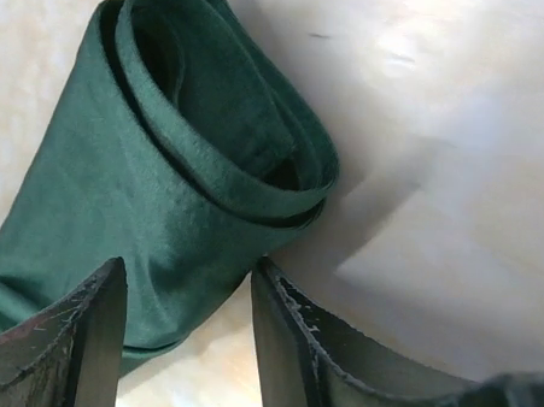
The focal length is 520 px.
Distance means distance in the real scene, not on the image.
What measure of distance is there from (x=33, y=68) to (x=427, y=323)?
0.196 metres

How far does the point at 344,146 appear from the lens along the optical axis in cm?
13.1

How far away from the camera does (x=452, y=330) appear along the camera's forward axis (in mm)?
122

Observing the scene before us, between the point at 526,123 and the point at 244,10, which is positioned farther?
the point at 244,10

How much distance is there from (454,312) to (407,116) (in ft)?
0.146

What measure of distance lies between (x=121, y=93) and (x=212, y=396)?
0.109 metres

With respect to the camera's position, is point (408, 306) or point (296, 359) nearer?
point (296, 359)

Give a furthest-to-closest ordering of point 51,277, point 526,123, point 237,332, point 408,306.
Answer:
point 51,277, point 237,332, point 408,306, point 526,123

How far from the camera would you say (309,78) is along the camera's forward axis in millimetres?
134

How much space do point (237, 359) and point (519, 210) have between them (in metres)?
0.097

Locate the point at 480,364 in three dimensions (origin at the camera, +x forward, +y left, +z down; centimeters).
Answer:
(11.9, -4.4, 3.5)

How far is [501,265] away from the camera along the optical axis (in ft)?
0.371

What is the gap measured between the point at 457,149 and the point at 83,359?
8.5 centimetres

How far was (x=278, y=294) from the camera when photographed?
112 millimetres

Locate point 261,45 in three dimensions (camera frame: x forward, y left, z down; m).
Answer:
(0.142, 0.003, -0.043)

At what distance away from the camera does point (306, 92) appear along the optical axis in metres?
0.135

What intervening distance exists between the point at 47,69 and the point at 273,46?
0.125 meters

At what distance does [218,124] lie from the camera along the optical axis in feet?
0.437

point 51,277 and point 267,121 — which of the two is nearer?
point 267,121

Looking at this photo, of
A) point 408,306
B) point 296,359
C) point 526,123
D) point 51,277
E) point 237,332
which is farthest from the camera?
point 51,277

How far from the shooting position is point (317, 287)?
0.143 meters

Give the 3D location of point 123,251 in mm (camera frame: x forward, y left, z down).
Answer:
(162, 48, 15)

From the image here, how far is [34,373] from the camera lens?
66 mm
